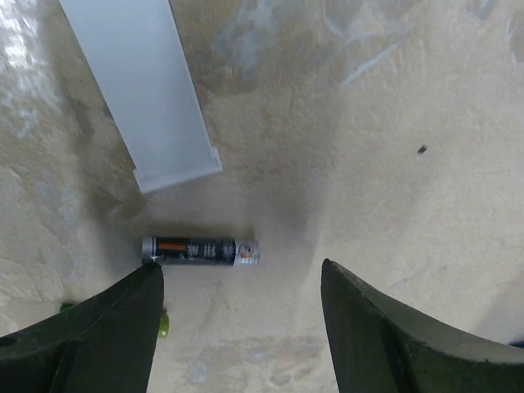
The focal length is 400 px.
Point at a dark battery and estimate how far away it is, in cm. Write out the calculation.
Pixel: (199, 251)
Edge pixels: (142, 250), (259, 252)
Size in pixels = sqrt((259 - 142)^2 + (252 - 250)^2) = 117 px
Real size: about 4.3 cm
Distance = focal length * real size / size in pixels = 400 * 4.3 / 117 = 14.7 cm
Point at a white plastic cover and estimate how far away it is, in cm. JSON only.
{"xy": [119, 13], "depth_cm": 9.4}
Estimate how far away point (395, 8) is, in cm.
10.6
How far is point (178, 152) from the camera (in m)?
0.120
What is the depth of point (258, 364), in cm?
21.2
